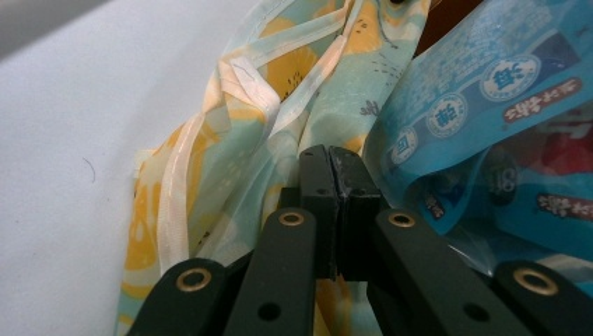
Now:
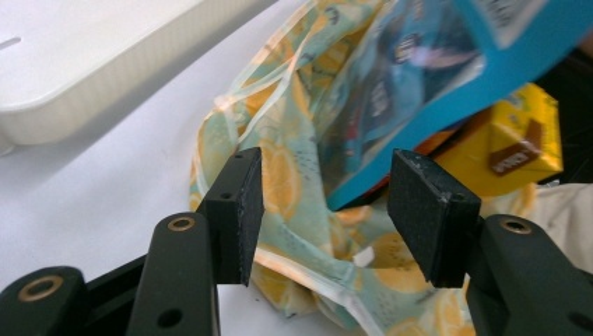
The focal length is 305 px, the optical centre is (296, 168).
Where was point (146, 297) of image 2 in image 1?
on the gripper
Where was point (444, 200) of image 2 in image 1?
on the gripper
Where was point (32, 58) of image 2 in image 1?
out of view
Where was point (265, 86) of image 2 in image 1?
[300, 36]
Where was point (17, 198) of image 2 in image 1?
out of view
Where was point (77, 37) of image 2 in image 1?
out of view
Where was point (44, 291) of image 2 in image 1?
on the gripper
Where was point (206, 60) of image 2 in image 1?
out of view
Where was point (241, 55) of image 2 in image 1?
out of view
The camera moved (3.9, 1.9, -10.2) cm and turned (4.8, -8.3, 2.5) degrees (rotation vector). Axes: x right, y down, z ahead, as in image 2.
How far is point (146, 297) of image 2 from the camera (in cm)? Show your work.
Same point in image 1: it moves with the camera, so can't triangulate
Depth ≈ 5.2 cm
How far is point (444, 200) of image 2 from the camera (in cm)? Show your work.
Same point in image 1: it moves with the camera, so can't triangulate
Depth ≈ 7.3 cm
